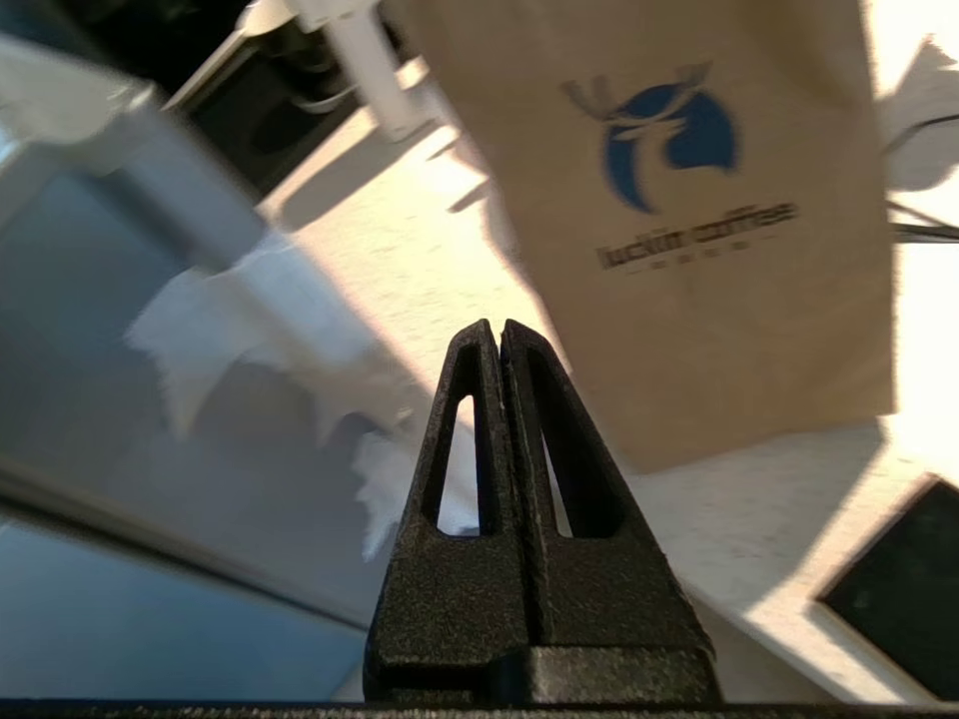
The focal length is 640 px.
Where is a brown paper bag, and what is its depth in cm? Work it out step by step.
Pixel: (665, 116)
Opposite edges: (518, 237), (882, 187)
Span in pixels = √((882 - 518)² + (237 - 187)²) = 367 px
Real span ≈ 12.8 cm
Distance from the camera = focal length × real span / span in pixels = 640 × 12.8 / 367 = 22.3 cm
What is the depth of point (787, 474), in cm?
32.0
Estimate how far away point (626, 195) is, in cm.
23.7
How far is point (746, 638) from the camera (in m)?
0.299
